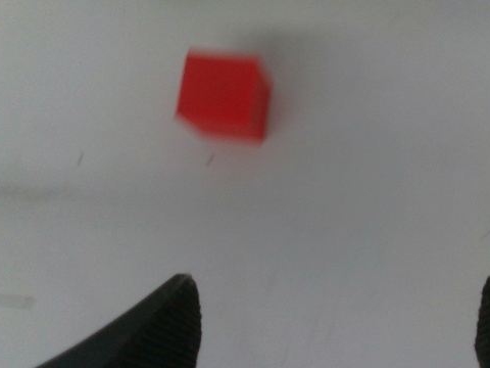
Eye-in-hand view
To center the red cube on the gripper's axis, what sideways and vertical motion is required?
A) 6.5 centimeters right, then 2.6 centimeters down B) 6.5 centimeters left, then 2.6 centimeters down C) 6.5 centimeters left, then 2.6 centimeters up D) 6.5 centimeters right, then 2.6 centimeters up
C)
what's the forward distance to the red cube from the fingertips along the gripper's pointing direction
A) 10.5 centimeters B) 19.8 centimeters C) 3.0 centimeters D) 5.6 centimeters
B)
